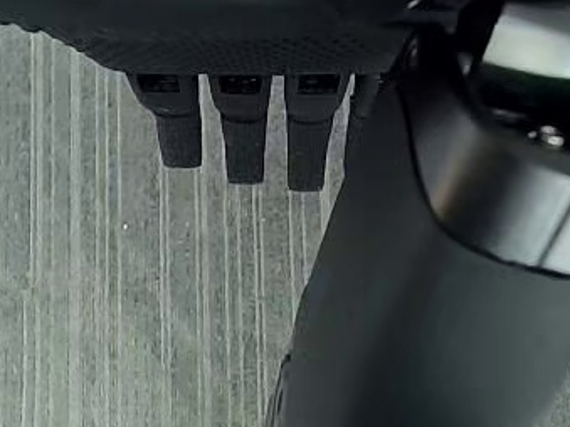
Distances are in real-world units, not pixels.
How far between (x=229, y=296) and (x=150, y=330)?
100mm

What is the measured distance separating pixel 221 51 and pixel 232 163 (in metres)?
0.094

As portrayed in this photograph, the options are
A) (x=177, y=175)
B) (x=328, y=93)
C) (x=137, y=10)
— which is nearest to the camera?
(x=137, y=10)

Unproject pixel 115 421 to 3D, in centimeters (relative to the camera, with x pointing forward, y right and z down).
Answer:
(60.8, -19.5, 23.7)

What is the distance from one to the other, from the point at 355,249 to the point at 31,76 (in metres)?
0.645

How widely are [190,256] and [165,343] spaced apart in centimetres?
10.4

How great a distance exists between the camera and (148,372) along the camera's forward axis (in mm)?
606

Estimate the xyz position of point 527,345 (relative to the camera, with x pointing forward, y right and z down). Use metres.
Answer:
(0.063, 0.029, 0.016)

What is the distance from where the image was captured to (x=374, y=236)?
0.067 metres

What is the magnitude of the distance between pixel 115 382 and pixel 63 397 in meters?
0.063

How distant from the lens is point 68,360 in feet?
1.995

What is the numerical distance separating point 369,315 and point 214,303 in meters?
0.548

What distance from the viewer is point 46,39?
60.4 cm

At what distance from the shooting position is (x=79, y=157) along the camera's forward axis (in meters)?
0.605

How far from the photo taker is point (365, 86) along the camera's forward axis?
124 millimetres

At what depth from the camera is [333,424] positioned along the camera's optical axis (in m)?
0.079

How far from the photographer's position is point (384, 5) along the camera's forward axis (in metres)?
0.059

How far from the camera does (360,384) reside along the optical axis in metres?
0.073

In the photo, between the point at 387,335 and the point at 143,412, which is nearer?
the point at 387,335

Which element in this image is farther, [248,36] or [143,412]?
[143,412]

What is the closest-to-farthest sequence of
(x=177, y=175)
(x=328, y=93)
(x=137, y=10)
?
(x=137, y=10) → (x=328, y=93) → (x=177, y=175)

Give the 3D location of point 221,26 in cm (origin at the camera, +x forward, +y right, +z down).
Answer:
(6.4, -0.8, -2.4)

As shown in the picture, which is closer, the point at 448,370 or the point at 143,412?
the point at 448,370
